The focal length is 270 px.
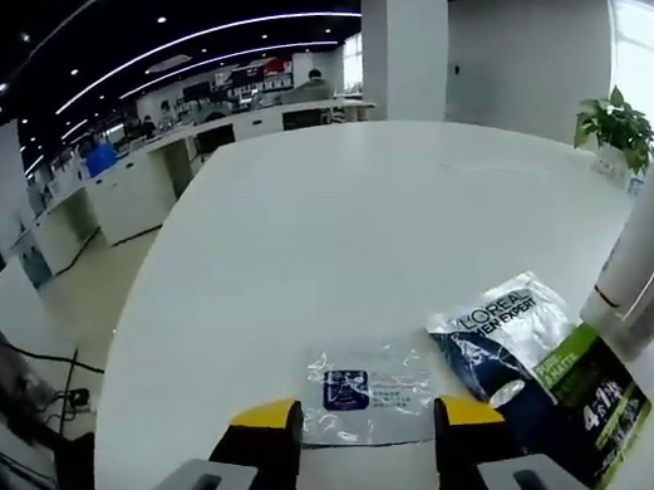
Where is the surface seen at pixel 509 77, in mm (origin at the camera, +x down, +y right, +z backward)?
(-1811, 1720, -1819)

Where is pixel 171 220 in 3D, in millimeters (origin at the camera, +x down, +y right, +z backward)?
(-41, -221, -329)

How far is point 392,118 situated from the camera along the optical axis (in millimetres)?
2295

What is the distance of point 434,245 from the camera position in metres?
0.212

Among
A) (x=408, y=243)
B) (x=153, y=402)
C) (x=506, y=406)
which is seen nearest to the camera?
(x=506, y=406)

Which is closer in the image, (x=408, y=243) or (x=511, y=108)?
(x=408, y=243)

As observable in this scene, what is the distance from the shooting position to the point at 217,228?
283mm

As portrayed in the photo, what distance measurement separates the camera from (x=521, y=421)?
80 mm

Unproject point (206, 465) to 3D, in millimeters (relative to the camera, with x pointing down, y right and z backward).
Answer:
(62, -39, -52)

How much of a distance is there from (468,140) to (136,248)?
244.6cm

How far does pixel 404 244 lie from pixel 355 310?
8.4 centimetres

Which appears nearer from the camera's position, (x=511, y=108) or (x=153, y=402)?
(x=153, y=402)

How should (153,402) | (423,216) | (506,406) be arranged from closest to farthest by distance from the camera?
(506,406), (153,402), (423,216)

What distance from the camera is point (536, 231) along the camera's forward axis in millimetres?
221

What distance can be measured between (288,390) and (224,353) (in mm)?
49

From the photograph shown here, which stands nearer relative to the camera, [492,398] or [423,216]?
[492,398]

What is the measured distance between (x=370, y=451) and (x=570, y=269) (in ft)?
0.754

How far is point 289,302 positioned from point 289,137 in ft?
2.046

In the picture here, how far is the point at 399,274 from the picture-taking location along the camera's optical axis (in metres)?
0.186

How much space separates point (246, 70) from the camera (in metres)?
3.800

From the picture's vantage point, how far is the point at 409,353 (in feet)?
0.430

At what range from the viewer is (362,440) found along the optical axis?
0.095 m

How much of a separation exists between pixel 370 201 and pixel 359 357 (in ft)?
0.640
